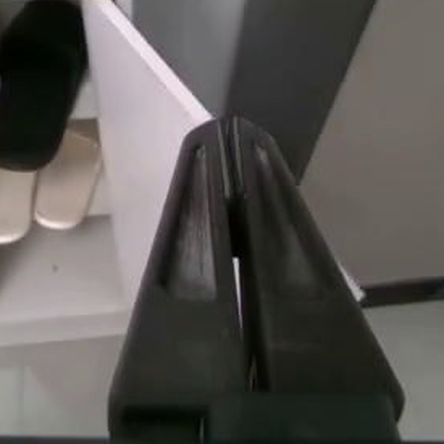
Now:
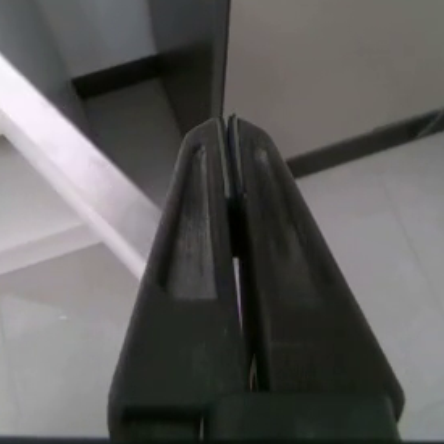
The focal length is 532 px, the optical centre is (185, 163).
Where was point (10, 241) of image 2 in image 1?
[59, 312]
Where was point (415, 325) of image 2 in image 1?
out of view
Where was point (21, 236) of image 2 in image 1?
[70, 309]
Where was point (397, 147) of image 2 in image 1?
[412, 305]
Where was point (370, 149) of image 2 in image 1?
[387, 300]
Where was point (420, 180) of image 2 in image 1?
[429, 339]
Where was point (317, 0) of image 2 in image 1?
[372, 163]
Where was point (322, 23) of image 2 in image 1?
[371, 180]
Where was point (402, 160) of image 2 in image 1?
[415, 318]
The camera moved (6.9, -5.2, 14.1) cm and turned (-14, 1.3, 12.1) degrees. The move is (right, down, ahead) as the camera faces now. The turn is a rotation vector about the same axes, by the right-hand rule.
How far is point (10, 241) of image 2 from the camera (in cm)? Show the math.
In image 1: (59, 312)
Lens distortion: small
With the camera's turn undone = (59, 312) rotated by (14, -1.3, -12.1) degrees = (71, 203)
Shift in x = 71 - 10 = 61 px
Pixels from centre = 71 - 185 = -114 px
Depth = (focal length × move right - pixels from centre × move ahead) / shift = (532 × 6.9 - (-114) × 14.1) / 61 = (3670.8 - (-1607.4)) / 61 = 5278.2 / 61 = 86.5 cm
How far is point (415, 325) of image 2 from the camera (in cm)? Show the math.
In image 1: out of view, so can't triangulate
Depth ≈ 94.9 cm
